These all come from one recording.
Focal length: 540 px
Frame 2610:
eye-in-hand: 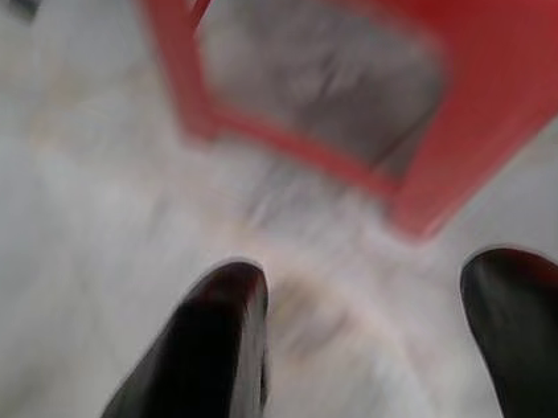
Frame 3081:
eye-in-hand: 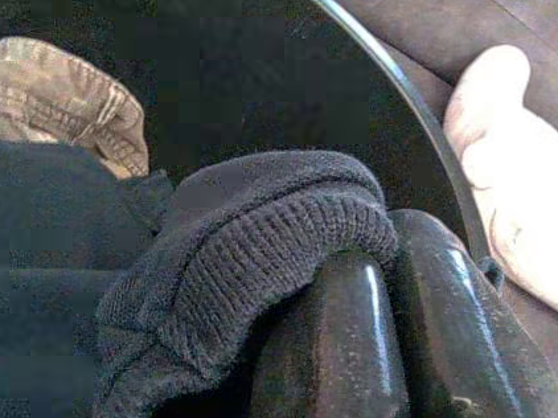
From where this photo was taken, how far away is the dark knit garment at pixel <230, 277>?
~2.7in
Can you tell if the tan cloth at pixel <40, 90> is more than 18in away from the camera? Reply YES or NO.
NO
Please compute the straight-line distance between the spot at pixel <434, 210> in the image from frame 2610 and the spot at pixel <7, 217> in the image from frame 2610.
~20.1in
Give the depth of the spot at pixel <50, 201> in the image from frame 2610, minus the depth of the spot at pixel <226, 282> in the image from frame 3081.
23.6in
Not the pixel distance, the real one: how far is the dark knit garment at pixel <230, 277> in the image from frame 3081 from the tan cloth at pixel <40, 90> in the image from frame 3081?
~9.1in
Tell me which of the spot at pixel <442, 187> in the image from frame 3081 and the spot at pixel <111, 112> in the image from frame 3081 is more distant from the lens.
the spot at pixel <111, 112> in the image from frame 3081
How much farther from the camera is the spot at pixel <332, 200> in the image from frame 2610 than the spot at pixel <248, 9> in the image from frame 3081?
16.1in
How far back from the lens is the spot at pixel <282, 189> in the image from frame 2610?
~25.7in
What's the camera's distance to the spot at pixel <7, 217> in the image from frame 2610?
~26.2in
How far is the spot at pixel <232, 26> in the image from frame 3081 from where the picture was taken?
~9.8in
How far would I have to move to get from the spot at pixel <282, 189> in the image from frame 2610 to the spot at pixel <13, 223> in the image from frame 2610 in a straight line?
~13.2in
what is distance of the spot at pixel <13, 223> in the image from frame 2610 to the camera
~26.2in
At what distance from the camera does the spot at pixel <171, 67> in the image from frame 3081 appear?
~10.8in
